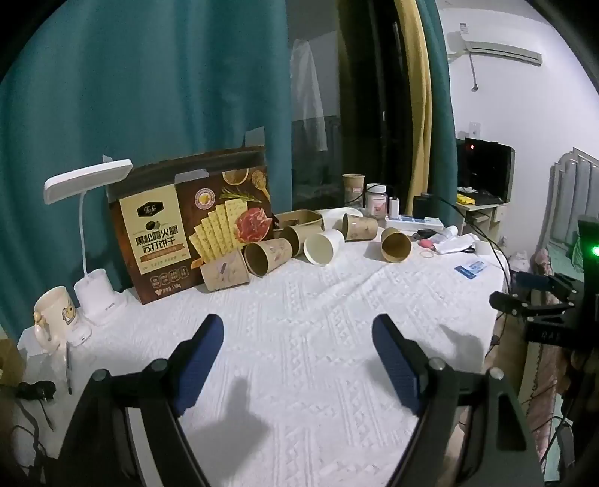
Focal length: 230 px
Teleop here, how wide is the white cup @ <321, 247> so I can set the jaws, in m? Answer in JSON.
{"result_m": 0.069}

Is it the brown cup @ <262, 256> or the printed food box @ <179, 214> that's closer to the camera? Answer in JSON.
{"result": "printed food box"}

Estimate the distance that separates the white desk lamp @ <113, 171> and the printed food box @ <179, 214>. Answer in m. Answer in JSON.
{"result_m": 0.159}

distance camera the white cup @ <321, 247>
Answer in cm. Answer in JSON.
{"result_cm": 49.5}

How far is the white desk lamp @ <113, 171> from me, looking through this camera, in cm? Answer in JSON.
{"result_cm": 24.2}

